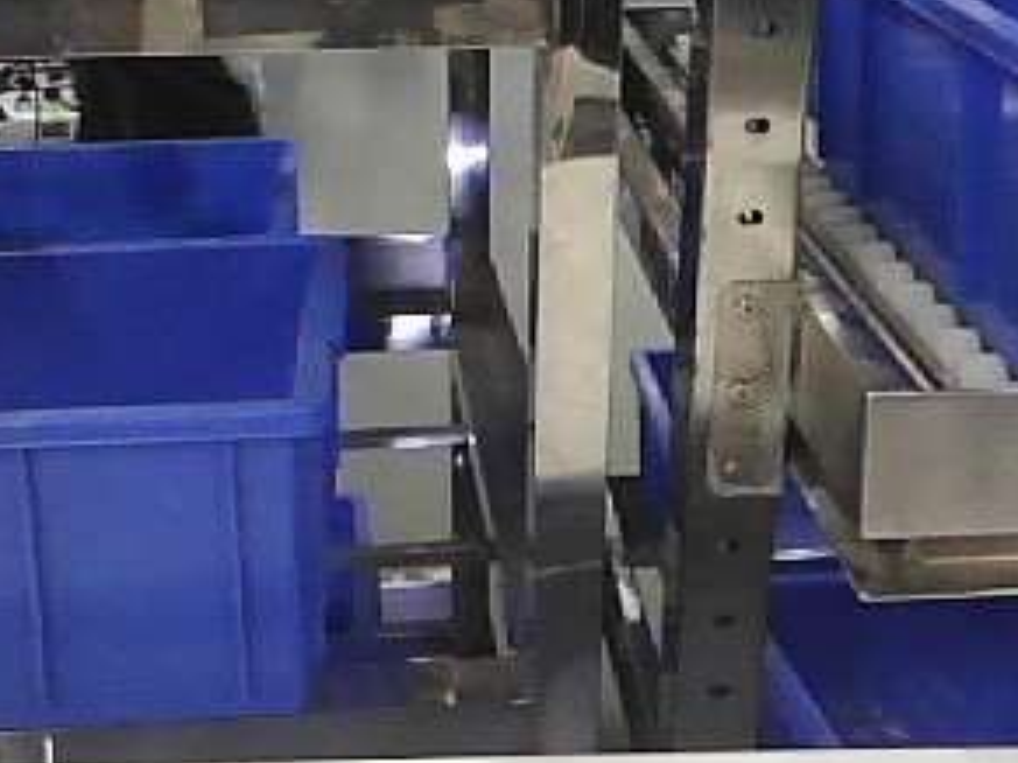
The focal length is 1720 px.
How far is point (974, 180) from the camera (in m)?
0.860
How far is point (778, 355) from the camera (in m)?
0.879
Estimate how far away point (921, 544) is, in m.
0.803
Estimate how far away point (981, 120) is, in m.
0.850
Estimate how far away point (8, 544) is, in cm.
86.0
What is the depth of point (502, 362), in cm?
150.3
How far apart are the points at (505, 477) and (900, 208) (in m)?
0.394
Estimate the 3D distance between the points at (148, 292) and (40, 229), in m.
0.463
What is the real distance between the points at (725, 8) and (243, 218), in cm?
87.1
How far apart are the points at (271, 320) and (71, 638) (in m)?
0.334
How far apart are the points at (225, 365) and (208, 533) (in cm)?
31.1
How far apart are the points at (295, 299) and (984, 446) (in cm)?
54.2
